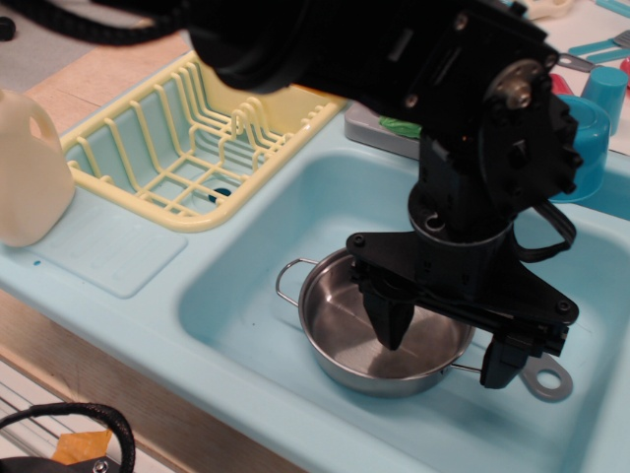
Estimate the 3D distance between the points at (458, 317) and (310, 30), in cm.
18.7
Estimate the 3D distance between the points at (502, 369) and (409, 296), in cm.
5.3
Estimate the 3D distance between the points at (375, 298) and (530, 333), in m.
0.069
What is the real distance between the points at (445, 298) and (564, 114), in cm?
8.9
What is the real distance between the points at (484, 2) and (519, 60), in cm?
2.4
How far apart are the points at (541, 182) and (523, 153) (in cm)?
1.2
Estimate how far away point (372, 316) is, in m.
0.292
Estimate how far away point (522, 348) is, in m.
0.252
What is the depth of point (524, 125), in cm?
17.4
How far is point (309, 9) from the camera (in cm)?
11.7
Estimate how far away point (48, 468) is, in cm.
26.7
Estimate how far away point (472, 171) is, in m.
0.191
